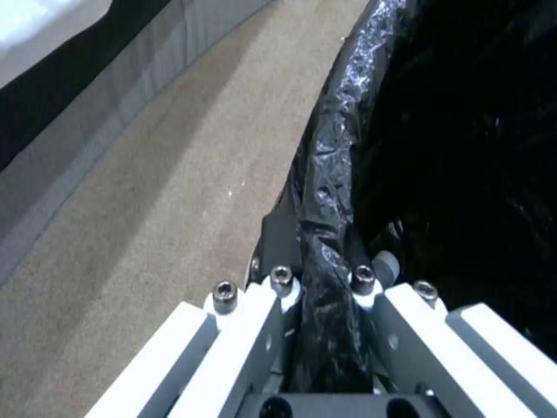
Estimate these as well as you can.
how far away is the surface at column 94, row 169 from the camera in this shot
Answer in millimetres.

about 549 mm

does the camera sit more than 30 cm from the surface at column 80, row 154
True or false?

true

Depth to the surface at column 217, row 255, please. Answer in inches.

about 20.0 in

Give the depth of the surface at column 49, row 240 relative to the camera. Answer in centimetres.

about 48.0 cm

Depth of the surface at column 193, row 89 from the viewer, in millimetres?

about 682 mm

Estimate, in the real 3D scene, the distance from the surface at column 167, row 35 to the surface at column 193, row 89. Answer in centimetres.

about 10.8 cm

